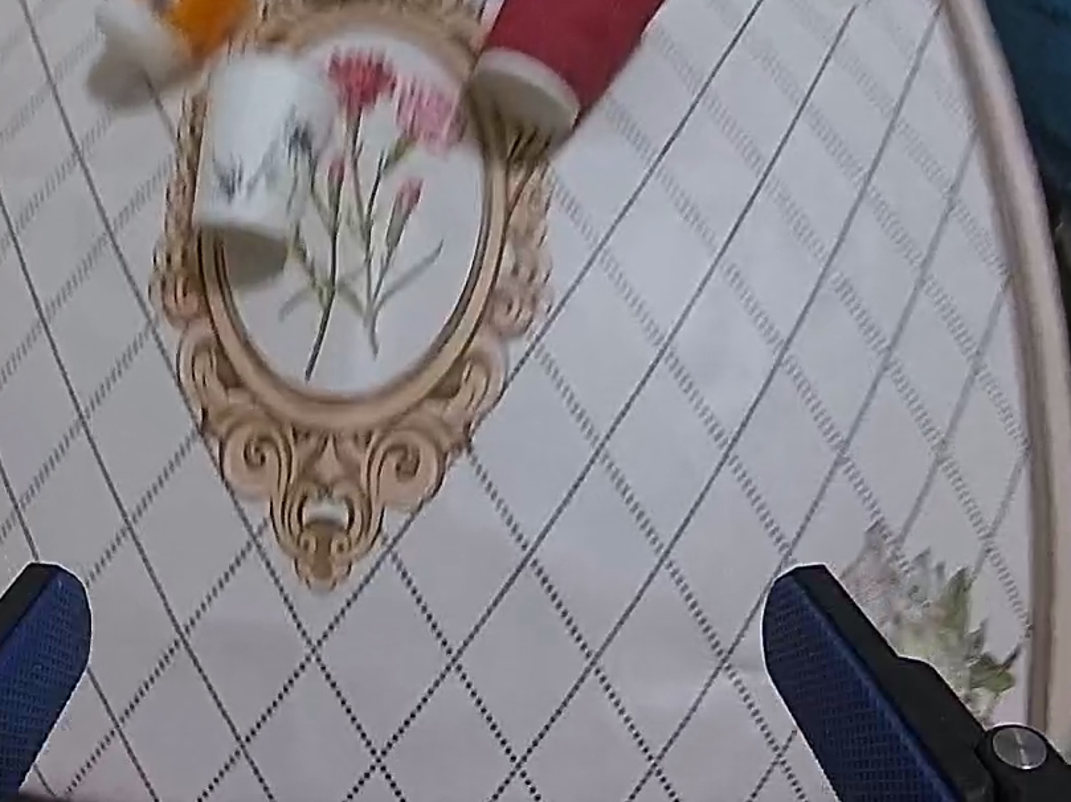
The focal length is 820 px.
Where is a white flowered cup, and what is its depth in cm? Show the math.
Position in the image: (273, 110)
Opposite edges: (202, 134), (314, 158)
Span in pixels = √((314 - 202)² + (158 - 134)²) = 115 px
Actual span ≈ 5.9 cm
Distance = focal length · actual span / span in pixels = 820 · 5.9 / 115 = 42.1 cm
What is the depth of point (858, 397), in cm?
41.1
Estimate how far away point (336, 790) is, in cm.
35.9
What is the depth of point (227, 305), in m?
0.434
